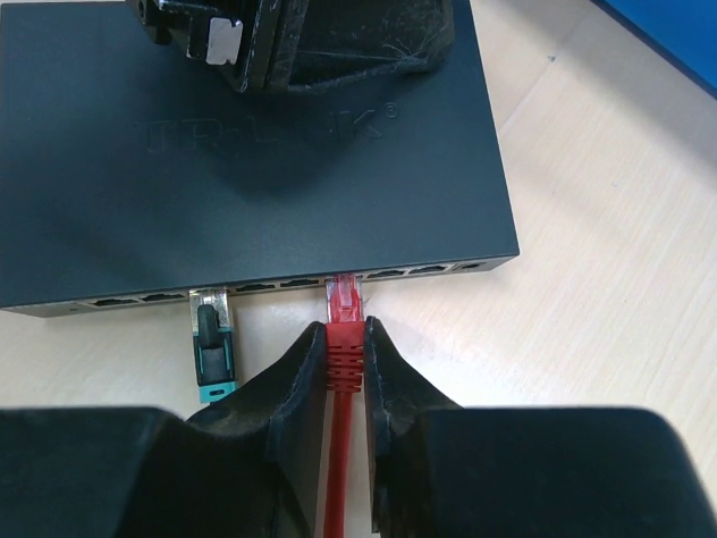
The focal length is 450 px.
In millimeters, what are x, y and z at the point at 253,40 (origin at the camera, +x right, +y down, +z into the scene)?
(-21, -46, 90)

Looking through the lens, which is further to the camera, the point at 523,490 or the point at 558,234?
the point at 558,234

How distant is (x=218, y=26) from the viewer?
3.42 inches

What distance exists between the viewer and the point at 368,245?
0.451 ft

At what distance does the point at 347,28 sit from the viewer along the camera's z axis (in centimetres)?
11.4

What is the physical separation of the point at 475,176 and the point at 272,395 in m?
0.099

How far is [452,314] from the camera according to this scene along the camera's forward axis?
0.531 ft

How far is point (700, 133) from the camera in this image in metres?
0.189

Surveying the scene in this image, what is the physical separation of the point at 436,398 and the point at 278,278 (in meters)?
0.067

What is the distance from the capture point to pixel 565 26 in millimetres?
194

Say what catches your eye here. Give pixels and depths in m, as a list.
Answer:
- red plug [342,314]: 0.140 m
- teal-booted plug [211,343]: 0.128 m
- black switch [259,156]: 0.140 m

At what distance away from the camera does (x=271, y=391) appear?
8.7 centimetres

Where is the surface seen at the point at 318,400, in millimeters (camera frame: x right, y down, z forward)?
(-10, 31, 107)

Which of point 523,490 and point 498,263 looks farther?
point 498,263

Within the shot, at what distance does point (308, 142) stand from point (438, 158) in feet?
0.139

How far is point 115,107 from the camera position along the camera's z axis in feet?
0.454

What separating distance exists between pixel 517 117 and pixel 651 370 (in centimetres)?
11.1

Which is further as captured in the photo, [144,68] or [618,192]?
[618,192]
